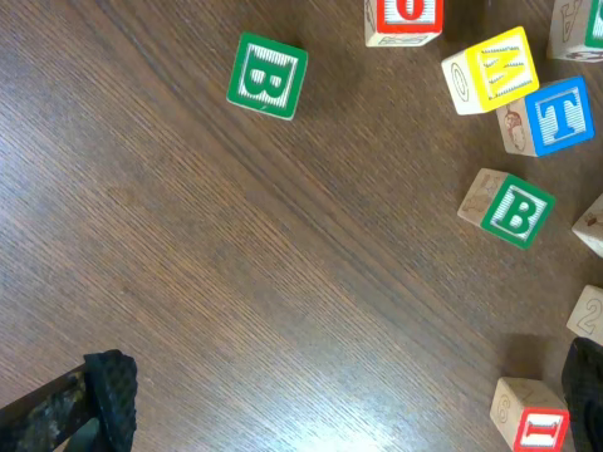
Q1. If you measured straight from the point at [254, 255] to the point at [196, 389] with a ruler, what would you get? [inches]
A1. Around 3.6 in.

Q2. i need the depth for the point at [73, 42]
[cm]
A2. Around 20.7 cm.

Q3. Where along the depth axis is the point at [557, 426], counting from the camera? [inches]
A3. Around 8.8 in.

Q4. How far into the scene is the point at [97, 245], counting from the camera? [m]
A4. Around 0.231 m.

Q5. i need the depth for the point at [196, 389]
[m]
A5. Around 0.251 m.

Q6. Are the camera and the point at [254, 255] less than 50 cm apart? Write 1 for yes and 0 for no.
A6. 1

